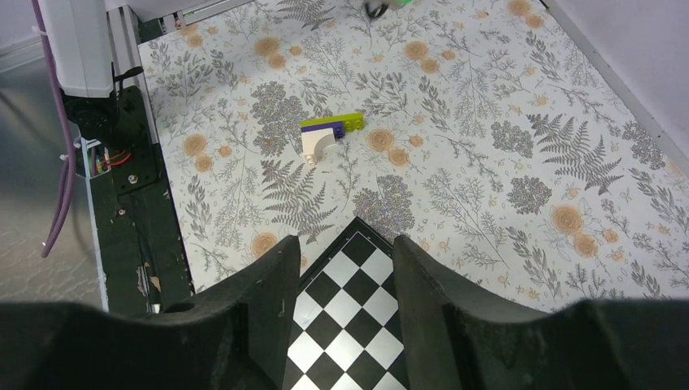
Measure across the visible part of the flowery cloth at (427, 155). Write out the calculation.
Actual span ≈ 76.3 cm
Edges: (164, 155), (663, 155)
Span in pixels = 663 - 164 = 499 px
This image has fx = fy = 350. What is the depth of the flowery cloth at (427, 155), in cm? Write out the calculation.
Distance = focal length * actual span / span in pixels = 350 * 76.3 / 499 = 53.5 cm
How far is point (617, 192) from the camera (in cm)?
49.3
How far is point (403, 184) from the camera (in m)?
0.523
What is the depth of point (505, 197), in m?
0.503
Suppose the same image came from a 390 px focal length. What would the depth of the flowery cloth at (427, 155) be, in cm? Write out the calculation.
Distance = focal length * actual span / span in pixels = 390 * 76.3 / 499 = 59.6 cm
